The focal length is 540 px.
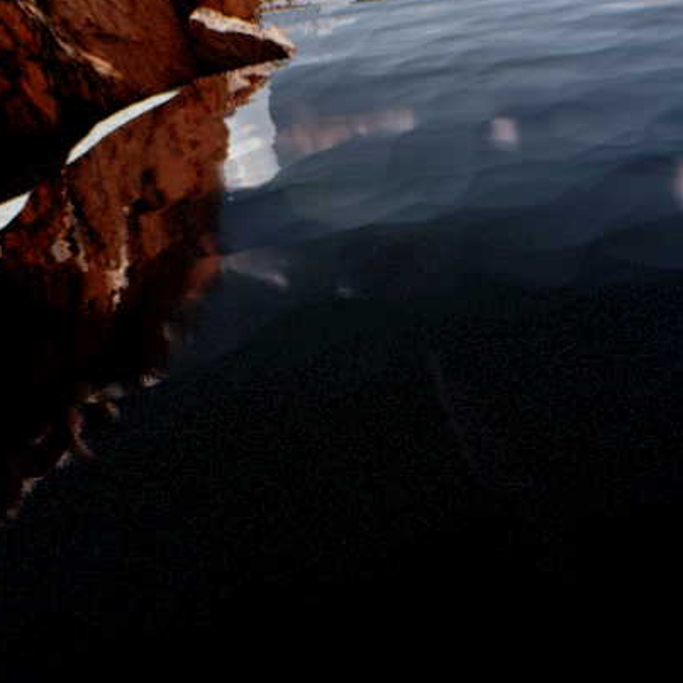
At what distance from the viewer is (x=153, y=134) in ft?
82.1

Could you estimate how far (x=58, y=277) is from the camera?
15845 millimetres

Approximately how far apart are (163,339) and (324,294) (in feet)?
12.5

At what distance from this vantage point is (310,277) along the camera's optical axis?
13814mm

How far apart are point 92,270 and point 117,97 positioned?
16079 mm

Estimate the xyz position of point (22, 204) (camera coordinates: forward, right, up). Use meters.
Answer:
(20.56, -11.11, 4.77)

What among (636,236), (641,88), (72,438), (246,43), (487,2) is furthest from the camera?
(487,2)

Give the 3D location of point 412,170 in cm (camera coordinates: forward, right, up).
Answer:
(1809, 240, 558)

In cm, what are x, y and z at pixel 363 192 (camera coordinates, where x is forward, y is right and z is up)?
(1731, 76, 463)

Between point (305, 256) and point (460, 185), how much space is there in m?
5.59

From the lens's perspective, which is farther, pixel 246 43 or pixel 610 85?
pixel 246 43

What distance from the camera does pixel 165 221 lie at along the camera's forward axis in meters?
17.8

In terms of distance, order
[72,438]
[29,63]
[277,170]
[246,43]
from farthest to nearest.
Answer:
[246,43] → [29,63] → [277,170] → [72,438]

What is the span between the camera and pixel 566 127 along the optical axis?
19.2 m

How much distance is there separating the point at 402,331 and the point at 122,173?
1508cm

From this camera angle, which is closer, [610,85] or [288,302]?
[288,302]

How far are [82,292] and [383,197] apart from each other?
883cm

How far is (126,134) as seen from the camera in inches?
1006

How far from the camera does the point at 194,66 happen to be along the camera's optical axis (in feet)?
106

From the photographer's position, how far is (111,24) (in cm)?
2964

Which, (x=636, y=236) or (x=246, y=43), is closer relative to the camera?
(x=636, y=236)

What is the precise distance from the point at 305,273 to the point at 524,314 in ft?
18.2

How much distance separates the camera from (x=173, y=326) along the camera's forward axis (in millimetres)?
13079
